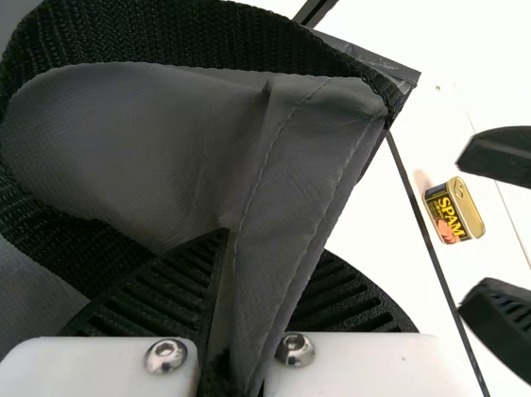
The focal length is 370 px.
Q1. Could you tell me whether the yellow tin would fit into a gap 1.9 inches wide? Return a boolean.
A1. False

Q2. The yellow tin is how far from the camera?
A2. 21.6 inches.

